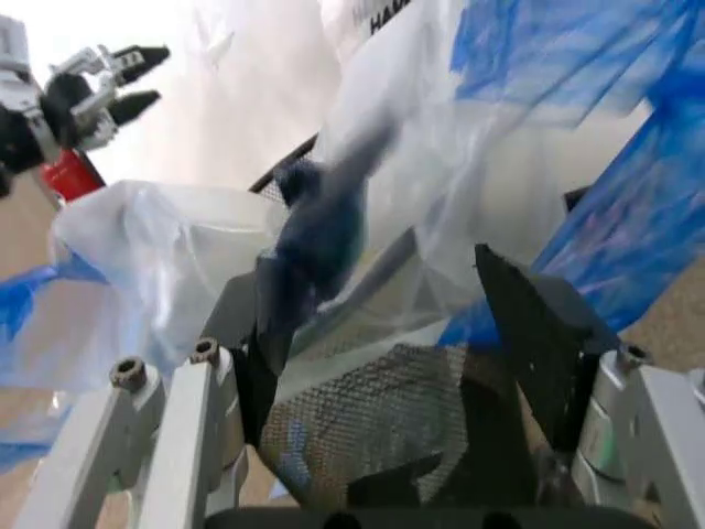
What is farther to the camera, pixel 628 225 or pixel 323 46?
pixel 323 46

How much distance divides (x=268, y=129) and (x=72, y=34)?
384 millimetres

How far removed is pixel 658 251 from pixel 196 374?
0.464 ft

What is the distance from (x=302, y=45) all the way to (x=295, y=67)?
0.088 ft

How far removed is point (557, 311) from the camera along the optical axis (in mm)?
84

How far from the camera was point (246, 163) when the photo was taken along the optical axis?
632 millimetres

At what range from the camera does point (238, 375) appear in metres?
0.081

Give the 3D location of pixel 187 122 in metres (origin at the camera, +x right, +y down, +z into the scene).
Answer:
(-0.285, -0.189, 0.632)

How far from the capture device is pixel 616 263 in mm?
121

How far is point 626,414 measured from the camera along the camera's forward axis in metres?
0.066

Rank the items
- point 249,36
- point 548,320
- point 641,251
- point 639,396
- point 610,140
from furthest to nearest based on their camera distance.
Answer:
point 249,36 > point 610,140 > point 641,251 > point 548,320 > point 639,396

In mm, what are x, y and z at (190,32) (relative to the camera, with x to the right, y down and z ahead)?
(-244, -268, 546)

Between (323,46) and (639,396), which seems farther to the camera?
(323,46)

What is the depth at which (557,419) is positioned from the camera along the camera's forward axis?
0.266 ft

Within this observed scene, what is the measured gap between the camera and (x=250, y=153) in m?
0.617

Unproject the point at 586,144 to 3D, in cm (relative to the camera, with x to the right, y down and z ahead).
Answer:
(29.3, -11.2, 43.9)

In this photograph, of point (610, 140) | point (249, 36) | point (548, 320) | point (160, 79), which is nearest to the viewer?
point (548, 320)

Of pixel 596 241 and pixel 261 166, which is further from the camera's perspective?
pixel 261 166

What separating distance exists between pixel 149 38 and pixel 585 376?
69.2cm

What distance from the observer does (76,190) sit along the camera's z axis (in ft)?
2.647

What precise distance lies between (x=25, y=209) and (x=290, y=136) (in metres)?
1.929

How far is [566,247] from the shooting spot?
13.0cm

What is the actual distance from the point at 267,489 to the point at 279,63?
1.470ft
